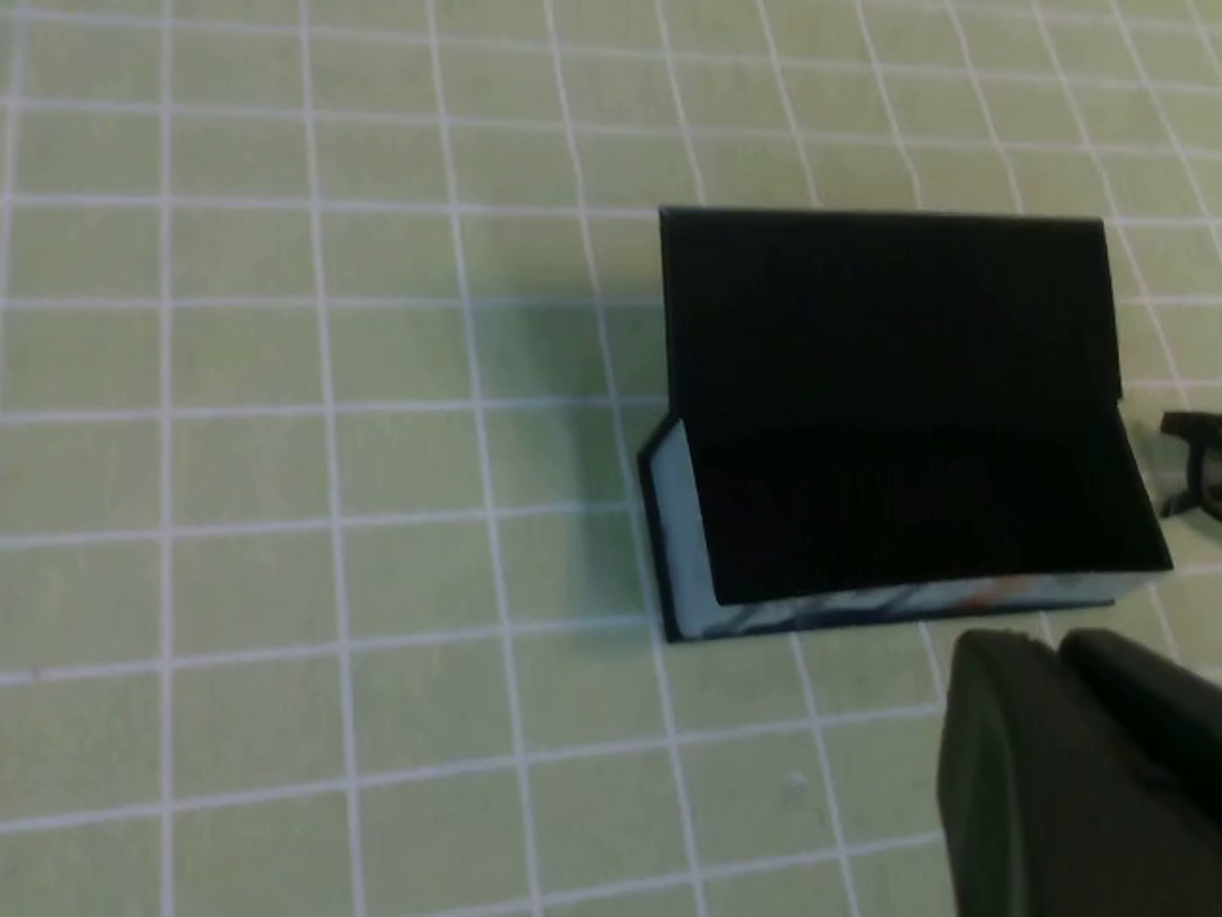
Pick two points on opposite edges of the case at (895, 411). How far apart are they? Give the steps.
Physical span ≈ 13.6 cm
Edge pixels: (877, 214), (914, 619)
Apparent span = √((914 - 877)² + (619 - 214)²) = 407 px
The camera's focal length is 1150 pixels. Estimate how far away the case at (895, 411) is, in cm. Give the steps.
Depth = focal length · physical span / apparent span = 1150 · 13.6 / 407 = 38.4 cm
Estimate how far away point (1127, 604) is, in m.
0.416
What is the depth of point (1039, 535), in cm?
37.3
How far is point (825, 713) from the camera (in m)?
0.368
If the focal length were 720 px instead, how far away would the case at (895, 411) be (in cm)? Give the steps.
Depth = focal length · physical span / apparent span = 720 · 13.6 / 407 = 24.1 cm
